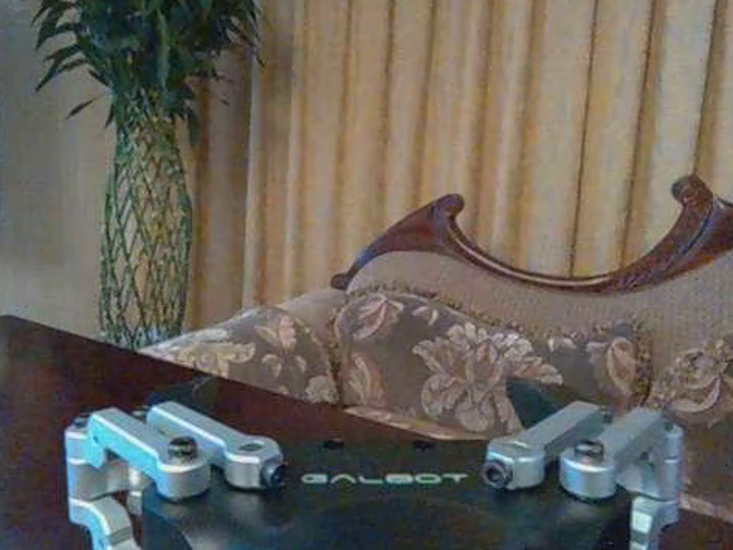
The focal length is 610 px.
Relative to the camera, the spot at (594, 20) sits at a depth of 6.1 ft.
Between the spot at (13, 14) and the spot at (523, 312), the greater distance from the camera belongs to the spot at (13, 14).
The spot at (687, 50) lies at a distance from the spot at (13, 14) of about 7.9 ft.
